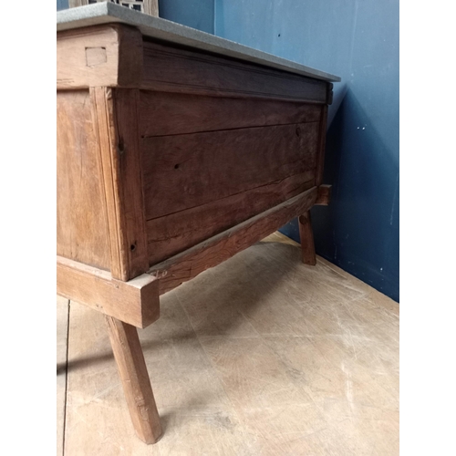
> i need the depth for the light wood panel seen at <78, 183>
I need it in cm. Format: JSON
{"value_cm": 134.5}
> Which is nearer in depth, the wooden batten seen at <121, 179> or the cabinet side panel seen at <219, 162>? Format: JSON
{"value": "wooden batten"}
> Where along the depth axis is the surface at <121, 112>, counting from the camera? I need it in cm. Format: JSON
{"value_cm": 122.6}
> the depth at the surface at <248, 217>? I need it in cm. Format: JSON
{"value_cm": 180.6}
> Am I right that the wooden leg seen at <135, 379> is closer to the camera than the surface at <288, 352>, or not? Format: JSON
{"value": true}
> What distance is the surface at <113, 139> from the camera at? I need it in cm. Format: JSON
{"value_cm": 122.5}
